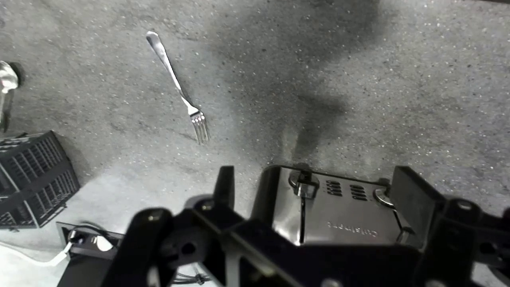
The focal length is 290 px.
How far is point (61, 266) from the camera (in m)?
0.774
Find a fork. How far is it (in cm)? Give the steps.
Pixel: (197, 116)
Opposite edges: (152, 31), (207, 140)
Span in pixels = √((207 − 152)² + (140 − 31)²) = 122 px
True span ≈ 19.8 cm
Depth = focal length × true span / span in pixels = 290 × 19.8 / 122 = 47.1 cm
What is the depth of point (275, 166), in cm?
52.6
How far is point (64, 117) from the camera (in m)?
0.533
